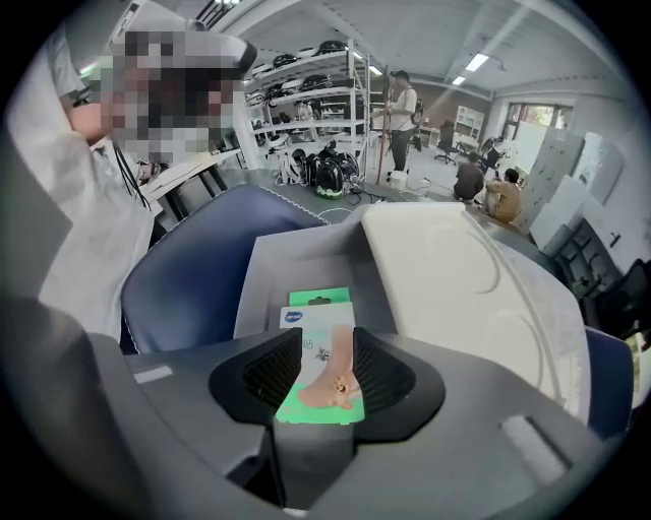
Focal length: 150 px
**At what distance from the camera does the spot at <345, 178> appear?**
Around 156.2 cm.

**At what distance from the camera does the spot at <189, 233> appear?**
Around 15.9 cm.

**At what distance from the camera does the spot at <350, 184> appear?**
Around 164.1 cm.

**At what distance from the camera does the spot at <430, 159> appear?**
Around 336.5 cm.

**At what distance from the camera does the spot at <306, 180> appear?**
Around 187.8 cm.

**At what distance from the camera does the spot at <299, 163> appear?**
Around 194.7 cm.

